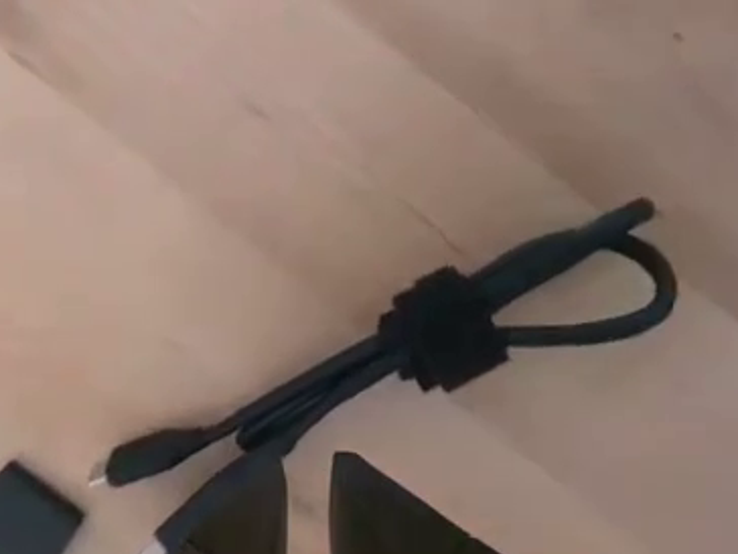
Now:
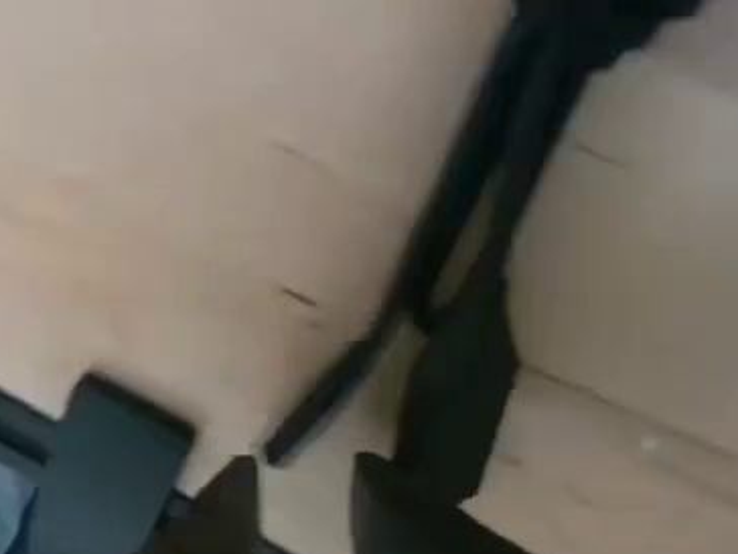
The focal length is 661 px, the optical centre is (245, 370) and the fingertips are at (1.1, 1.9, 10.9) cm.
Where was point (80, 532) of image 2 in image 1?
out of view
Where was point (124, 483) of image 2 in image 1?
[21, 550]
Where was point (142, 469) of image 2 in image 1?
[38, 540]
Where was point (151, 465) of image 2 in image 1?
[45, 538]
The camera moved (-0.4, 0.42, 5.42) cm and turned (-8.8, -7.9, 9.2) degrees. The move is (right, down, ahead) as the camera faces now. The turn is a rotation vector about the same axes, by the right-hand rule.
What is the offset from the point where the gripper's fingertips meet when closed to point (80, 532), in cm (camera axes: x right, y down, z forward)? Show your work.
Match in image 1: out of view, so can't triangulate
Estimated depth ~ 13.5 cm
Right of the camera = (x - centre x) * depth / focal length = (80 - 245) * 13.5 / 661 = -3.4 cm
Down from the camera = (y - centre y) * depth / focal length = (532 - 370) * 13.5 / 661 = 3.3 cm
From the fingertips = (right, down, depth) - fingertips = (-3.4, 3.3, 13.5) - (1.1, 1.9, 10.9) = (-4.5, 1.4, 2.6) cm
Is that point where the fingertips would close? no
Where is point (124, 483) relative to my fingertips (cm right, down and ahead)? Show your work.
Match in image 1: (21, 550)
Lens distortion: small
Corrected for the turn = (21, 550) rotated by (8.8, 7.9, -9.2) degrees = (145, 465)
Shift in x = 145 - 124 = 21 px
Pixels from centre = 145 - 245 = -100 px
Depth = (focal length * move right - pixels from centre * move ahead) / shift = (661 * (-0.4) - (-100) * 5.42) / 21 = (-264.4 - (-542)) / 21 = 277.6 / 21 = 13.2 cm
Right of the camera = (x - centre x) * depth / focal length = (124 - 245) * 13.2 / 661 = -2.4 cm
Down from the camera = (y - centre y) * depth / focal length = (483 - 370) * 13.2 / 661 = 2.3 cm
From the fingertips = (right, down, depth) - fingertips = (-2.4, 2.3, 13.2) - (1.1, 1.9, 10.9) = (-3.5, 0.4, 2.3) cm
Is that point where the fingertips would close? no
